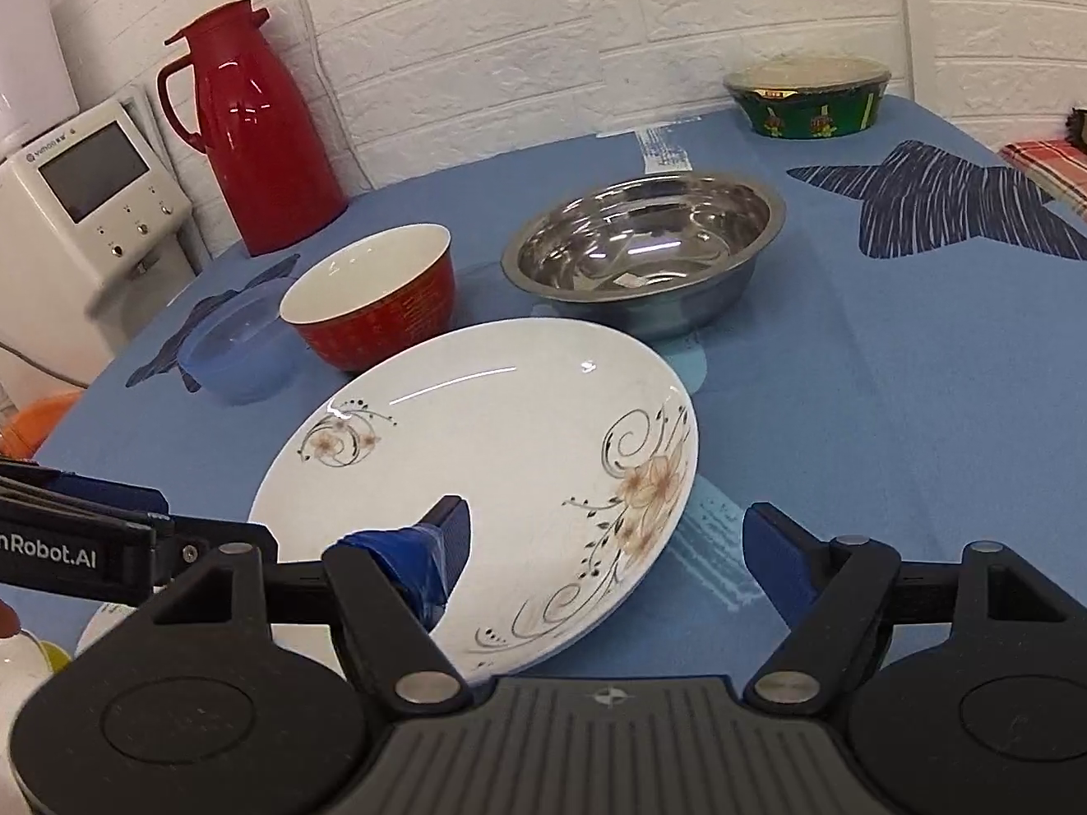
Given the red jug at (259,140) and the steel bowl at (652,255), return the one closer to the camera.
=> steel bowl
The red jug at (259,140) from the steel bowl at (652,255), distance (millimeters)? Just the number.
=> 507
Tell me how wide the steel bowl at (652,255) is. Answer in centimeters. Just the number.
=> 12.5
